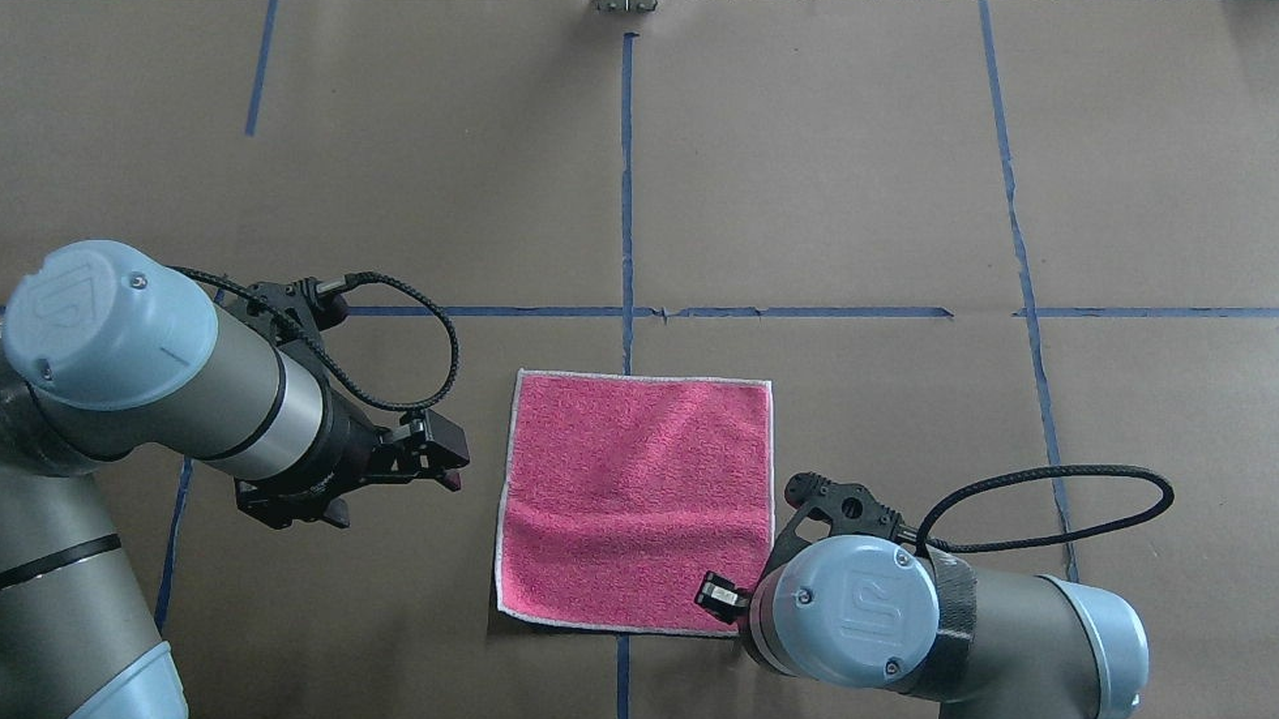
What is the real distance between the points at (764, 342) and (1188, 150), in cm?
51.6
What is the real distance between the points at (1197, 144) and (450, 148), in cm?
79.5
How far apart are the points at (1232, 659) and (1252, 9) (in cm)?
73.7
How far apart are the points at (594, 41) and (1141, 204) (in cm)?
60.7
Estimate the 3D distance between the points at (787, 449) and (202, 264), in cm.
60.5
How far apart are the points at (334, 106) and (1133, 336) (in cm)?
85.3
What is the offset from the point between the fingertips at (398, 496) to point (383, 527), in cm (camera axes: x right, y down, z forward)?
-4.8, 3.9, 12.6
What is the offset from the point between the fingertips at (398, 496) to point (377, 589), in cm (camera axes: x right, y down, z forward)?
-4.6, 8.9, 10.1
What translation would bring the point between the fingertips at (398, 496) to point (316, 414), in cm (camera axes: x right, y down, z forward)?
0.2, -6.1, -17.7
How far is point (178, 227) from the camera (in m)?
0.930
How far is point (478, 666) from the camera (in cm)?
77.7
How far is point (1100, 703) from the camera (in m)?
0.476
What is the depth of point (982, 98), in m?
0.989
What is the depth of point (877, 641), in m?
0.451
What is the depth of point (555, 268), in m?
0.915
